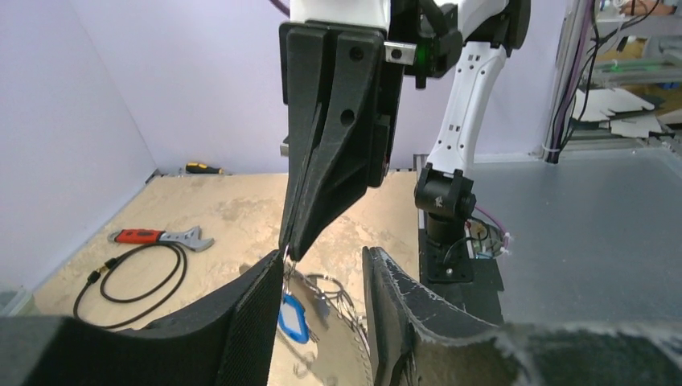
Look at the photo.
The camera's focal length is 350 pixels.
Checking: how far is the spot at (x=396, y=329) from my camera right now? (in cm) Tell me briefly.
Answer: The range from the camera to the spot at (x=396, y=329) is 7.6 cm.
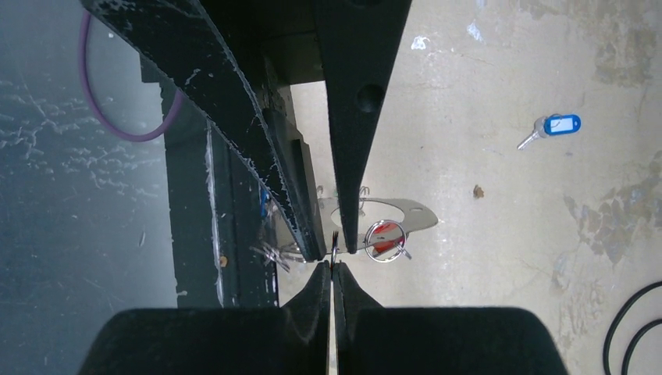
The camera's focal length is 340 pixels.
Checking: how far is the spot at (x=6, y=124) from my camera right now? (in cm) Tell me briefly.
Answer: The range from the camera to the spot at (x=6, y=124) is 35.1 cm.
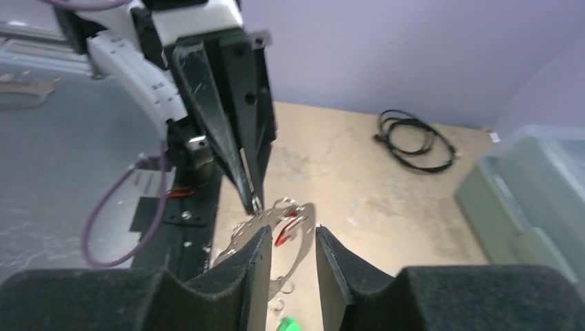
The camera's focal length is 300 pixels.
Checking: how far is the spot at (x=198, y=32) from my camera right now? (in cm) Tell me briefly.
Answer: The range from the camera to the spot at (x=198, y=32) is 21.0 cm.
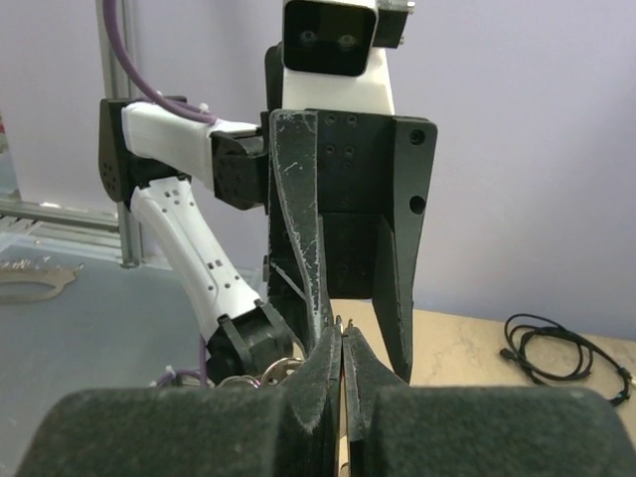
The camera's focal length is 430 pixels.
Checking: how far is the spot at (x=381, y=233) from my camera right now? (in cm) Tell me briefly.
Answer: The range from the camera to the spot at (x=381, y=233) is 21.7 cm.
